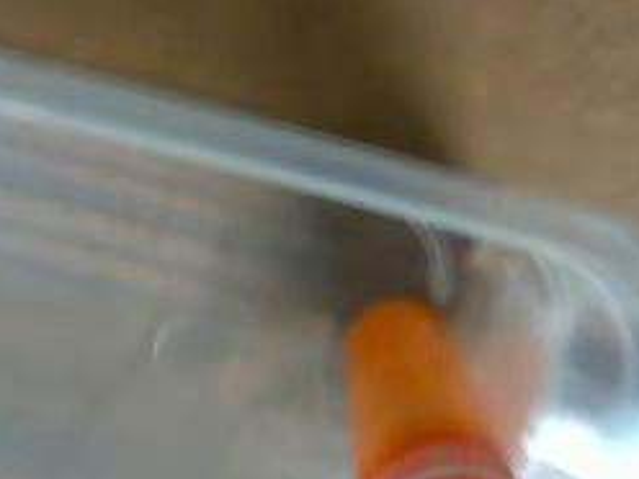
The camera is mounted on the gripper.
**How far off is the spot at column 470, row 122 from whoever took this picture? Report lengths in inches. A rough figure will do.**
About 8 inches

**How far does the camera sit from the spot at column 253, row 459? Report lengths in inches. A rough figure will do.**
About 9 inches

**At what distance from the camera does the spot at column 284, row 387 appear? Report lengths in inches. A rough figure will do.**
About 9 inches

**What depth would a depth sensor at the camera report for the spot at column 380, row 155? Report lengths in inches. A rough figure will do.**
About 8 inches

